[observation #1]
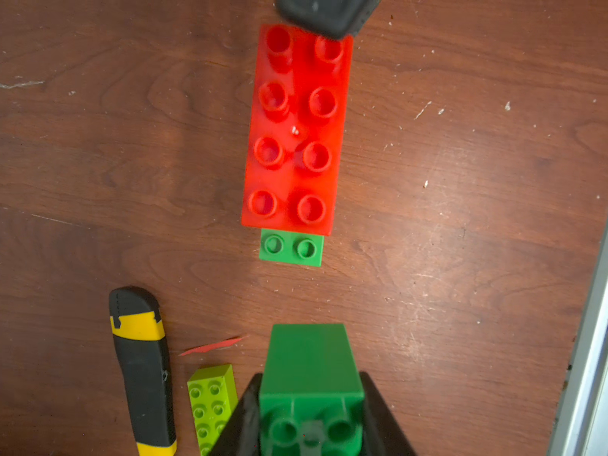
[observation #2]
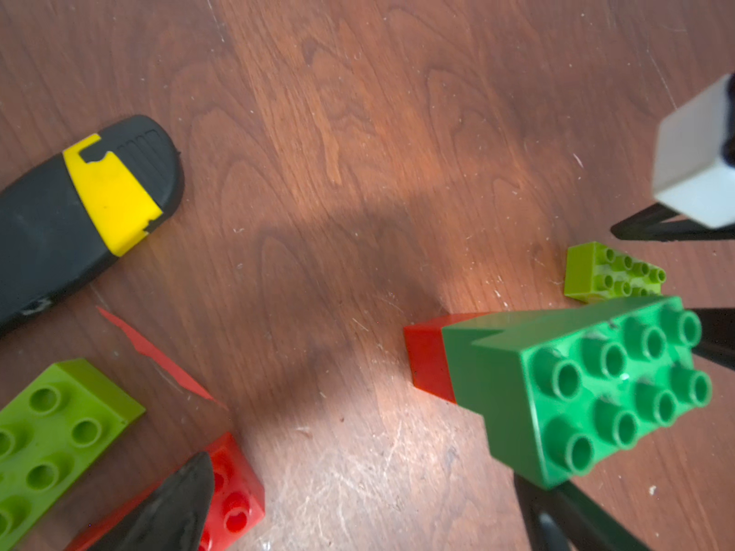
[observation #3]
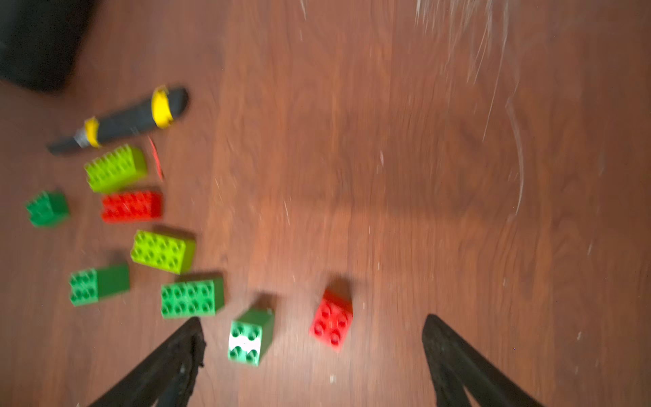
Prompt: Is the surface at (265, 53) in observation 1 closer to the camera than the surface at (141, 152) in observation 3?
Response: Yes

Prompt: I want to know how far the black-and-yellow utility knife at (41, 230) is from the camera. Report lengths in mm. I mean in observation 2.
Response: About 111 mm

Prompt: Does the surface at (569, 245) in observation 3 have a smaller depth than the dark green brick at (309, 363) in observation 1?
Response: No

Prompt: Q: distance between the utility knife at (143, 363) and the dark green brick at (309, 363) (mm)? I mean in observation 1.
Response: About 199 mm

